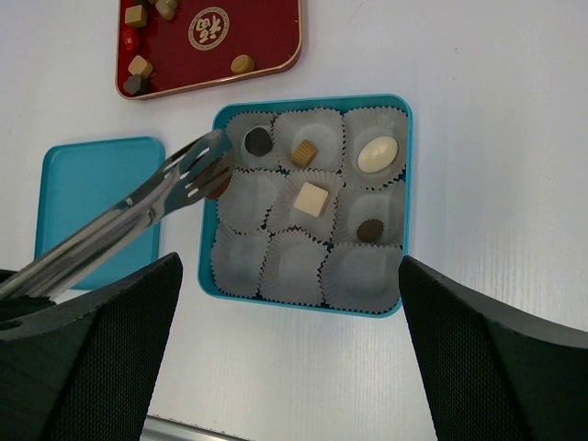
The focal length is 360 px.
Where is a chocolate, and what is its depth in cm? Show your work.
Pixel: (370, 230)
Edge pixels: (364, 241), (375, 219)
Size in the image = √((375 − 364)² + (241 − 219)²) = 25 px
True size ≈ 2.2 cm
Depth = focal length × true size / size in the image = 360 × 2.2 / 25 = 31.7 cm
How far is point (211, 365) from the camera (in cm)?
37.7
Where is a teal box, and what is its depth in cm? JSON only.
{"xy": [344, 105], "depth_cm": 32.5}
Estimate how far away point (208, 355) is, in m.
0.380
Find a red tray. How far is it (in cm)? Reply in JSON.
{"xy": [262, 29], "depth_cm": 40.2}
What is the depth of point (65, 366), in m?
0.075
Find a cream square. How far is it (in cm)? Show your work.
Pixel: (310, 201)
Edge pixels: (298, 193), (324, 205)
Size in the image = √((324 − 298)² + (205 − 193)²) = 29 px
True size ≈ 2.8 cm
Depth = focal length × true size / size in the image = 360 × 2.8 / 29 = 34.8 cm
